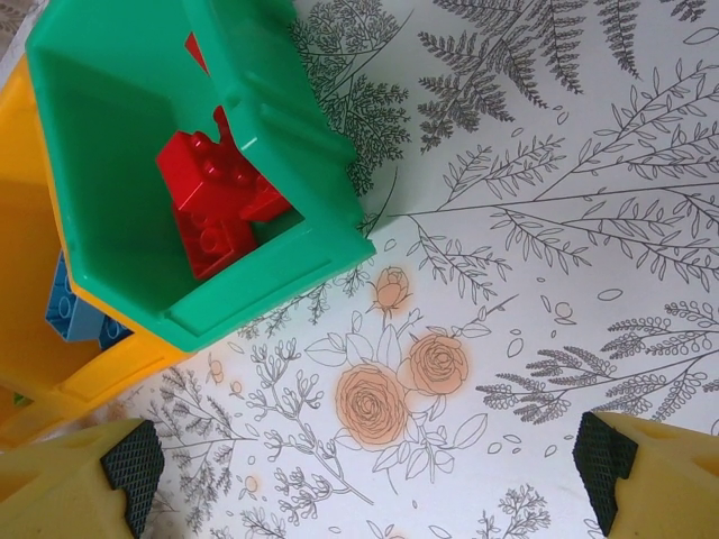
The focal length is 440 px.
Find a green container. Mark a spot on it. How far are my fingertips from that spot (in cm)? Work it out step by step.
Where the fingertips would meet: at (368, 436), depth ≈ 9.3 cm
Green container: at (118, 83), depth ≈ 25.6 cm
Forward = object depth - fingertip depth = 25.6 - 9.3 = 16.3 cm
Right of the fingertips ≈ -14.5 cm
Down from the fingertips ≈ -14.5 cm
Distance = √(forward² + right² + down²) = √(16.3² + (-14.5)² + (-14.5)²) = 26.2 cm
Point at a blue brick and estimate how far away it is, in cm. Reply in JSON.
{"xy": [73, 317], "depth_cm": 24.9}
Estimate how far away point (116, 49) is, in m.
0.240
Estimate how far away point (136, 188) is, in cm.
23.3
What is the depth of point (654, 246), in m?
0.149
